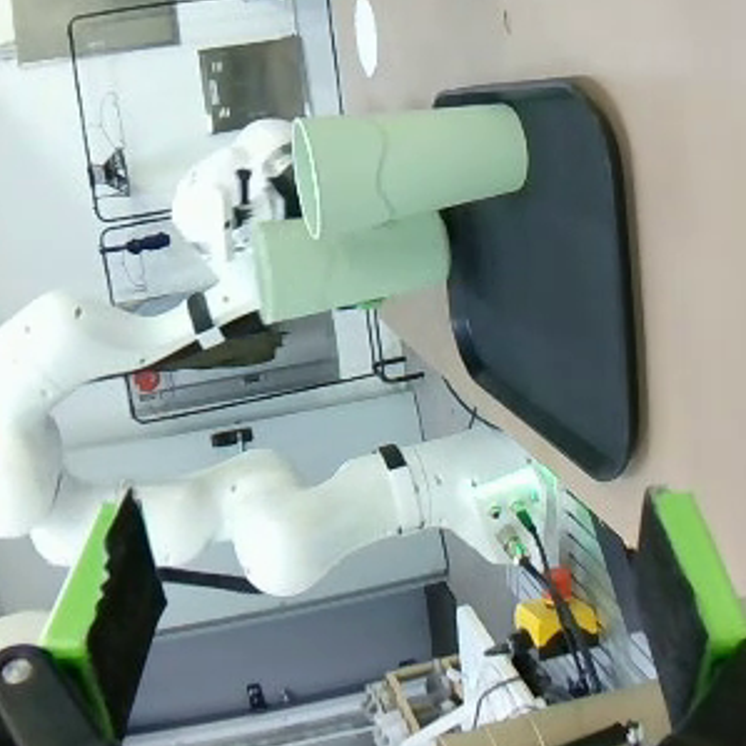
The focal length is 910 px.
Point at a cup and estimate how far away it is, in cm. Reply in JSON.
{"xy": [368, 170], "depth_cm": 60.4}
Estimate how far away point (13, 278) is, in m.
4.119
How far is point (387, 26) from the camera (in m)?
0.943
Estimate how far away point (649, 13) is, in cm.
45.4
